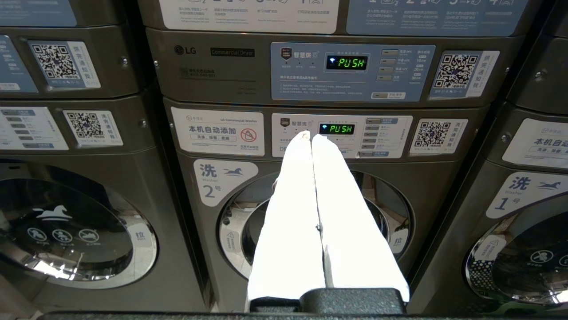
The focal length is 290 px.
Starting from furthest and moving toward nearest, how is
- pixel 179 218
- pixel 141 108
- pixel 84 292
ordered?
pixel 84 292
pixel 179 218
pixel 141 108

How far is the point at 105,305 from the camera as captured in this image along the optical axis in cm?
104.0

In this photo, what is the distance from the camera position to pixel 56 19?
0.480 metres

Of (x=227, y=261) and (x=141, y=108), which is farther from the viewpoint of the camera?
(x=227, y=261)

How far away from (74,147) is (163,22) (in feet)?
1.201

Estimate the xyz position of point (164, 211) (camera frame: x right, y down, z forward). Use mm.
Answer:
(-322, 131, 784)

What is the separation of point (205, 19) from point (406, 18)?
32.0 cm

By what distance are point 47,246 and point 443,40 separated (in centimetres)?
114.5

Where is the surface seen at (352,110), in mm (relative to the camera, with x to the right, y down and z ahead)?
(130, -100, 557)

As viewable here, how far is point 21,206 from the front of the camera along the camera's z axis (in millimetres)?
776

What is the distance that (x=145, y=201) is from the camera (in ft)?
2.454

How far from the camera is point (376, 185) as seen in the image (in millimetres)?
686

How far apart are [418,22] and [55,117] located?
704 mm

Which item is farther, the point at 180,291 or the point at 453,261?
the point at 180,291

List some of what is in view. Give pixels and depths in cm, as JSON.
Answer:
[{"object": "washer control panel", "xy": [342, 131], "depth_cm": 58.5}]

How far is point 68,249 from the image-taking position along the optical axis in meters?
0.875

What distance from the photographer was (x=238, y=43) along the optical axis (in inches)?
19.12

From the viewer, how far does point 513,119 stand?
1.904 ft
